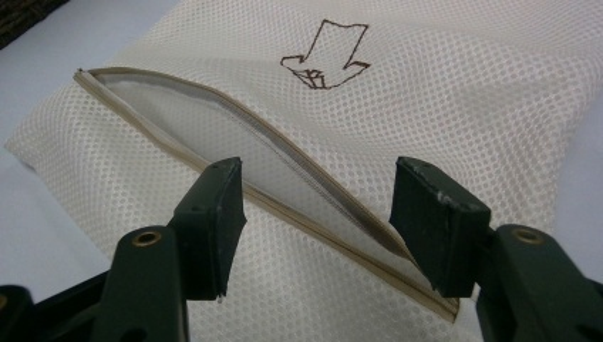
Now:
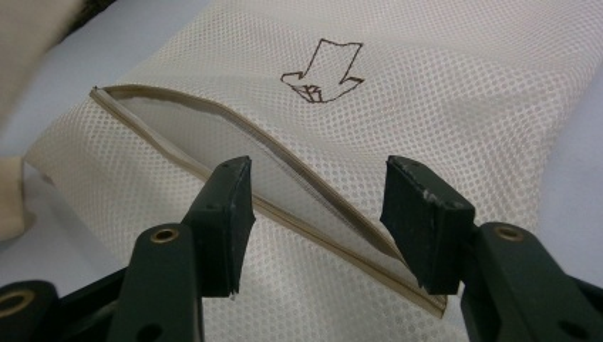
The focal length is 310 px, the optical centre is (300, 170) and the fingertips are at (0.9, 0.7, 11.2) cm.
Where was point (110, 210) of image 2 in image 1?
[97, 203]
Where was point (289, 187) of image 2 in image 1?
[290, 179]
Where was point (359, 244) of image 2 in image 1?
[364, 241]
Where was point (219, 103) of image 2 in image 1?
[215, 88]
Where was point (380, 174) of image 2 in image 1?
[389, 167]
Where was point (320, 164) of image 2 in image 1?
[325, 157]
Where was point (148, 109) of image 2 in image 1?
[138, 93]
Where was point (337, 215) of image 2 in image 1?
[342, 211]
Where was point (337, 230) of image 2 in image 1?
[341, 225]
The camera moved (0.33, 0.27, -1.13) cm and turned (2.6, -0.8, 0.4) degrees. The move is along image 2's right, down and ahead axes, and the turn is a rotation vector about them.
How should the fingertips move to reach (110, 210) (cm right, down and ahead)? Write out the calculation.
Match in image 1: (97, 203)
Lens distortion: small
With the camera's turn undone = (97, 203) rotated by (-2.6, 0.8, -0.4) degrees = (102, 218)
Parallax in x = 102 − 110 = -8 px, too small to triangulate
Depth by eye ≈ 17.9 cm
Right of the camera = (x − centre x) × depth ÷ focal length = (110 − 300) × 17.9 ÷ 310 = -11.0 cm
Down from the camera = (y − centre y) × depth ÷ focal length = (210 − 170) × 17.9 ÷ 310 = 2.3 cm
From the fingertips = (right, down, depth) − fingertips = (-11.0, 2.3, 17.9) − (0.9, 0.7, 11.2) = (-11.9, 1.6, 6.7) cm
Between the fingers? no
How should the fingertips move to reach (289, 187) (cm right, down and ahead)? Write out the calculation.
Match in image 1: (290, 179)
Lens distortion: small
With the camera's turn undone = (290, 179) rotated by (-2.6, 0.8, -0.4) degrees = (294, 193)
Parallax in y = 193 − 187 = 6 px, too small to triangulate
Depth by eye ≈ 15.9 cm
Right of the camera = (x − centre x) × depth ÷ focal length = (289 − 300) × 15.9 ÷ 310 = -0.6 cm
Down from the camera = (y − centre y) × depth ÷ focal length = (187 − 170) × 15.9 ÷ 310 = 0.9 cm
From the fingertips = (right, down, depth) − fingertips = (-0.6, 0.9, 15.9) − (0.9, 0.7, 11.2) = (-1.5, 0.2, 4.7) cm
Between the fingers? no
